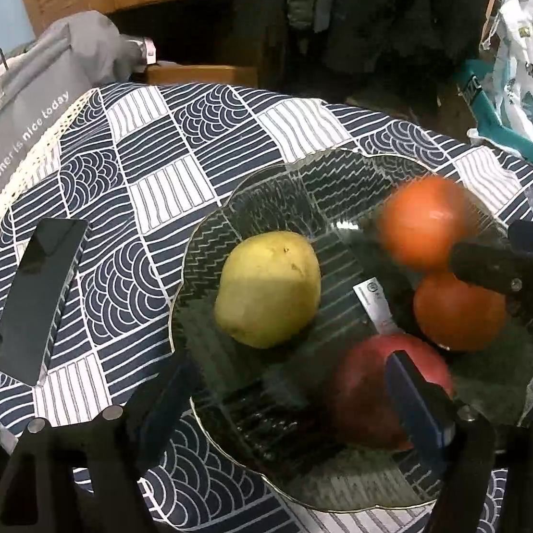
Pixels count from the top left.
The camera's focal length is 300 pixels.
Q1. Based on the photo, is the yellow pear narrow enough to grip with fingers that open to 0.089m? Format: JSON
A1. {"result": true}

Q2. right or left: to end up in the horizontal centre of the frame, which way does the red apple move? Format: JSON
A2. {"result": "left"}

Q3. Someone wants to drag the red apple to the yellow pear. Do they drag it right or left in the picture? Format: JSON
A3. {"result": "left"}

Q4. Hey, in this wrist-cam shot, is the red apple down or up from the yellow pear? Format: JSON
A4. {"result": "down"}

